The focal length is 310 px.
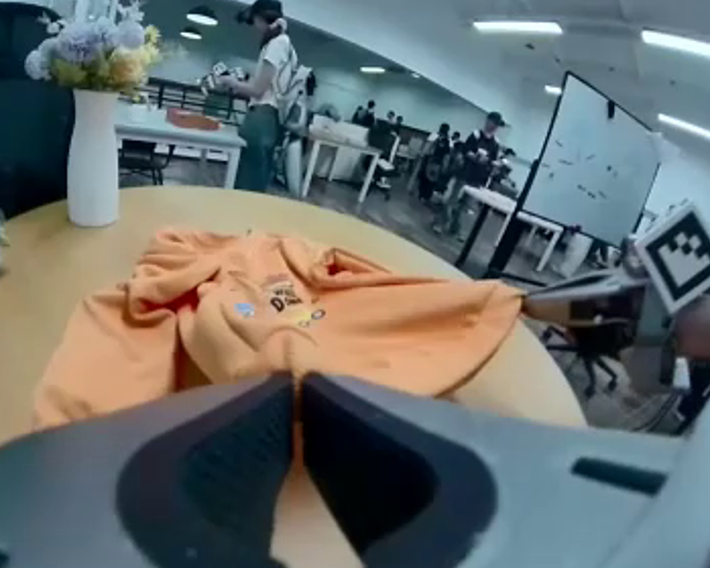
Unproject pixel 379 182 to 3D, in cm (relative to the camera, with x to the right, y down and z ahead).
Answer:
(40.5, -154.7, 455.9)

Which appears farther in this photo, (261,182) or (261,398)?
(261,182)

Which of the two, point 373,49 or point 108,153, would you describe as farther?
point 373,49

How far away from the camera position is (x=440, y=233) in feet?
12.628

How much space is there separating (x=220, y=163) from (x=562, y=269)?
4.850 m

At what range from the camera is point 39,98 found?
0.360 meters

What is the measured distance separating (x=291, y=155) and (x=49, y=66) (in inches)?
65.88

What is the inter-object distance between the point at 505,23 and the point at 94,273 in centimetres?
472.0

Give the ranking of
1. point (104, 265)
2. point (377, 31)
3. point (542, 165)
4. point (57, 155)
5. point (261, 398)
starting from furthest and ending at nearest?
point (377, 31)
point (542, 165)
point (57, 155)
point (104, 265)
point (261, 398)

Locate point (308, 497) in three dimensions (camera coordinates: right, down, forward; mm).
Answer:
(-31, 173, 229)

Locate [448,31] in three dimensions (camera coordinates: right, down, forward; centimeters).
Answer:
(159.0, -368.2, 365.2)

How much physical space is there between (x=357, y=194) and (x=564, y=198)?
9.463 ft

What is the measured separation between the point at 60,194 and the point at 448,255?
3.194 meters

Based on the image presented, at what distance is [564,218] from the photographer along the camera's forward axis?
1.844m

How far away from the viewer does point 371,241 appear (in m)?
0.766

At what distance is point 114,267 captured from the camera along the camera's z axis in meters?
0.354

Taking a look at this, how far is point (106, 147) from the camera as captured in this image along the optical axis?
36.5cm

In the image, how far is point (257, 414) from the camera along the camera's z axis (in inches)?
3.46

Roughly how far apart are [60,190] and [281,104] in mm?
1397

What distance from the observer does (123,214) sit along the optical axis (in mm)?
474

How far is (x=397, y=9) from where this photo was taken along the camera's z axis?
319.9 centimetres

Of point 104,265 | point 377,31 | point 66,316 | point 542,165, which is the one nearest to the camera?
point 66,316

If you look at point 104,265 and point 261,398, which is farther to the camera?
point 104,265
